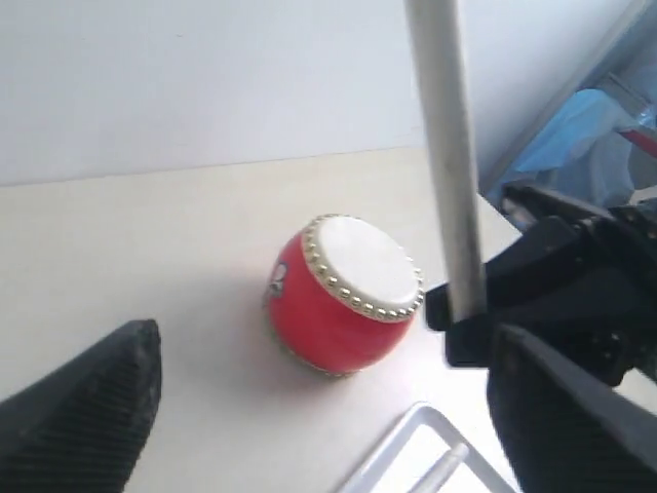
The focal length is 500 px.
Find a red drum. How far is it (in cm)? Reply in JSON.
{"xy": [345, 295], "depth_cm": 40.8}
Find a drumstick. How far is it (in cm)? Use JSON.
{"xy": [434, 57], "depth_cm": 16.0}
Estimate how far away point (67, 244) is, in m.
0.439
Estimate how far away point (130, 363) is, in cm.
10.1
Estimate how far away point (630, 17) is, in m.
1.193
